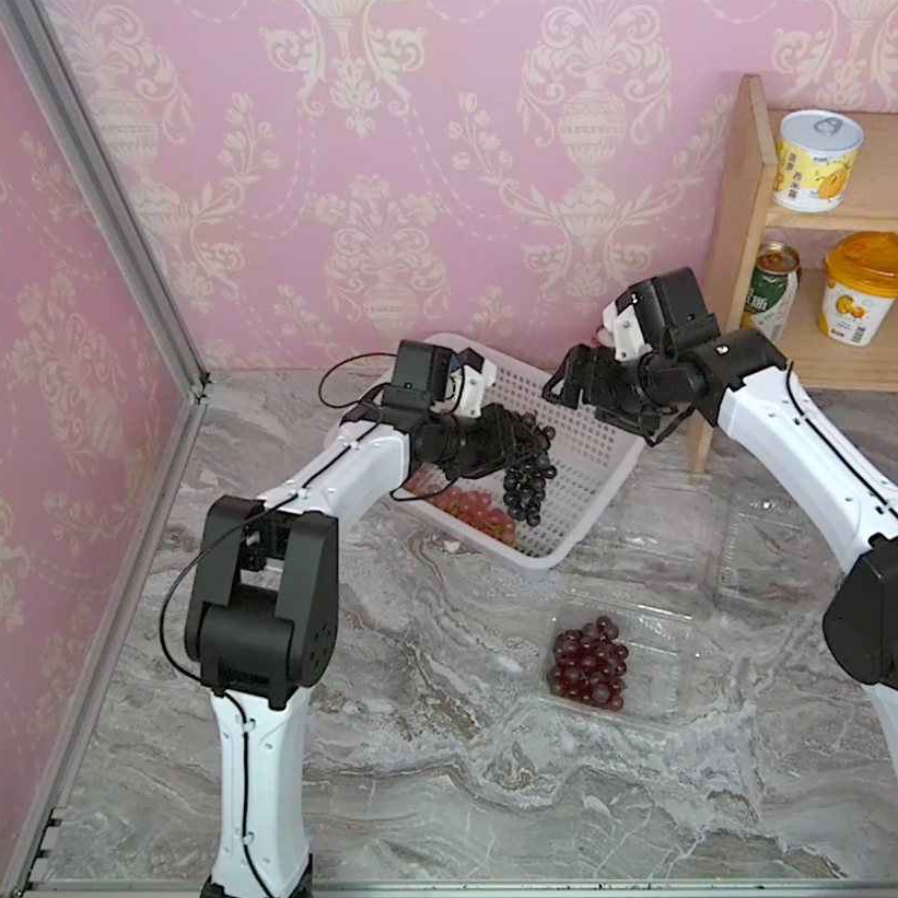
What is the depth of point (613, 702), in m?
0.850
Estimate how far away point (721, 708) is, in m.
0.907
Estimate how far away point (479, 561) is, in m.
1.027
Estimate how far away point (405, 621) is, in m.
0.973
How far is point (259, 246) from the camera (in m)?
1.089
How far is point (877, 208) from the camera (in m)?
0.777
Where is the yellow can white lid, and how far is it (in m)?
(816, 158), 0.732 m
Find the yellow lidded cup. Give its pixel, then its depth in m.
(865, 272), 0.896 m
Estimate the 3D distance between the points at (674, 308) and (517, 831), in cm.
54.2
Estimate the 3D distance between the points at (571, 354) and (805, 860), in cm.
56.0
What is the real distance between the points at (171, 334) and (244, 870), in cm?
79.1
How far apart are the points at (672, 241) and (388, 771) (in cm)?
73.5
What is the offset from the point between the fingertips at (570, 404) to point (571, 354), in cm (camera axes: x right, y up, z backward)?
-0.2, 4.6, 8.5
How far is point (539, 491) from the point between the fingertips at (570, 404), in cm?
11.9
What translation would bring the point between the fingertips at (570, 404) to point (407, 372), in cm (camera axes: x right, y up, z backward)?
-17.0, 2.6, 10.7
